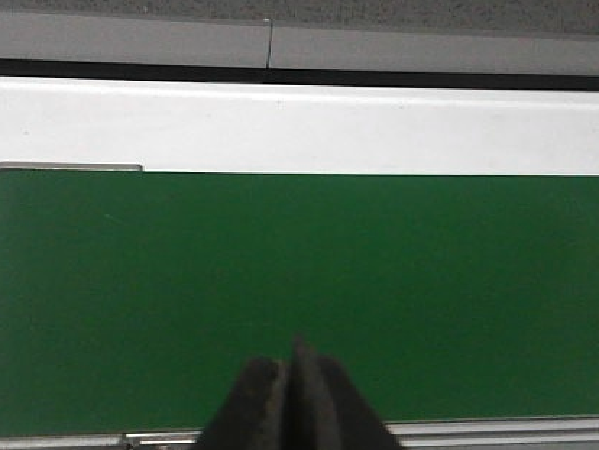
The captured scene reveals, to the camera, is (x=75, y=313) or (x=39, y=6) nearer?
(x=75, y=313)

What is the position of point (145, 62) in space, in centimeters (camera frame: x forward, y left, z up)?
(53.9, 11.6, 12.2)

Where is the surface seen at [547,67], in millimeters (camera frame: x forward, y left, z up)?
(579, -198, 126)

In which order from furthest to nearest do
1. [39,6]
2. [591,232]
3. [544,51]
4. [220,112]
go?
[544,51]
[220,112]
[39,6]
[591,232]

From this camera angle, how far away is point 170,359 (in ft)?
1.010

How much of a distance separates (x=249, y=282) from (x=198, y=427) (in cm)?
7.9

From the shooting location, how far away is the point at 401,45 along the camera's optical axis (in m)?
0.547

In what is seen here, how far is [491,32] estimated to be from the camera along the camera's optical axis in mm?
544

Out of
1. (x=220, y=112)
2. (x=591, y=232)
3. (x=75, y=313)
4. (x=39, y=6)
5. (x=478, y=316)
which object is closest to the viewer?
(x=75, y=313)

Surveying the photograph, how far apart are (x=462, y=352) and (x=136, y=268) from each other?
0.518ft

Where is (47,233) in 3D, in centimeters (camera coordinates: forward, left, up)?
(34.6, 12.3, -0.4)

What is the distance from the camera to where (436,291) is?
352 mm

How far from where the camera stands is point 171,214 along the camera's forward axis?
0.365m

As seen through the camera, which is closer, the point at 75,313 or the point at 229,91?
the point at 75,313

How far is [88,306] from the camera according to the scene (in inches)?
12.67

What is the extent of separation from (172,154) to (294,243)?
167mm

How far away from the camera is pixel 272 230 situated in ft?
1.200

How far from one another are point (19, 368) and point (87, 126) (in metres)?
0.242

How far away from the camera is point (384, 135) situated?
0.534 meters

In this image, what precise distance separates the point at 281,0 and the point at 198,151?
11.9cm

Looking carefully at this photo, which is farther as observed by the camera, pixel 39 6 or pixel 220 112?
pixel 220 112

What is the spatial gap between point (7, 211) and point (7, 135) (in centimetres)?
15.3

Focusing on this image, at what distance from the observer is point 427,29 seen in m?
0.536
